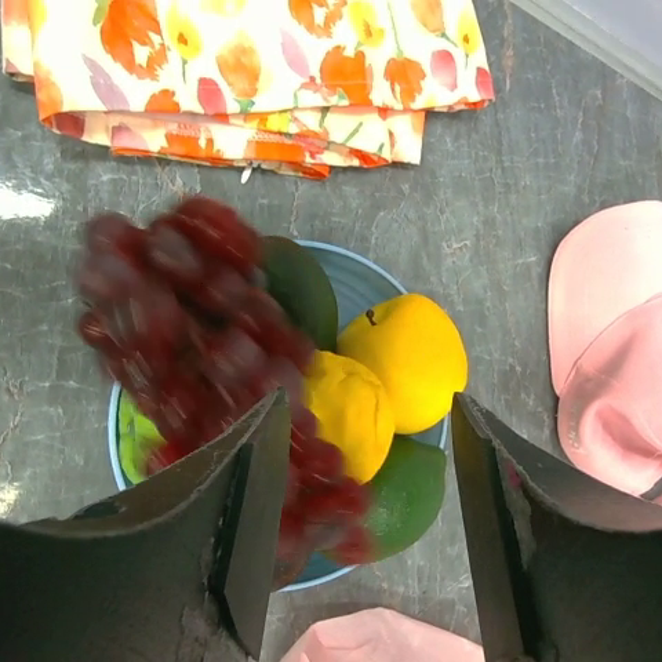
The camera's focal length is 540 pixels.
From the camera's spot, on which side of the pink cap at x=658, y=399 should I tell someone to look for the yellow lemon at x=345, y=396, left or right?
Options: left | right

left

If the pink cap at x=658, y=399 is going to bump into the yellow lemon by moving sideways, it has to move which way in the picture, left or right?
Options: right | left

left

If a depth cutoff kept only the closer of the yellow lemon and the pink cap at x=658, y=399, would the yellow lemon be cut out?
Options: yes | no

no

